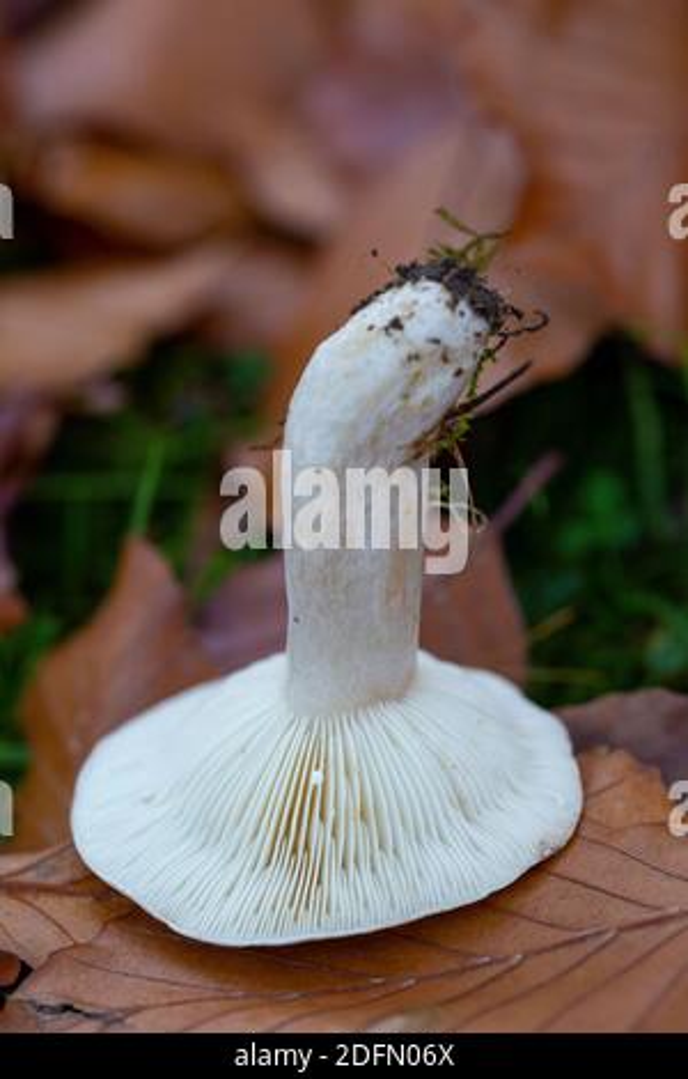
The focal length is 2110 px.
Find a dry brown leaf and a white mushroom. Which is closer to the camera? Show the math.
Dry brown leaf: at (225, 639), depth ≈ 30.2 cm
White mushroom: at (342, 705), depth ≈ 24.2 cm
Depths: 24.2 < 30.2
Answer: white mushroom
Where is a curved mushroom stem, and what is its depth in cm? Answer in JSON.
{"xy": [372, 432], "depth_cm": 22.8}
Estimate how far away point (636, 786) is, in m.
0.242
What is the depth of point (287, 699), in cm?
24.6
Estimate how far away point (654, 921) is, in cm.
22.7
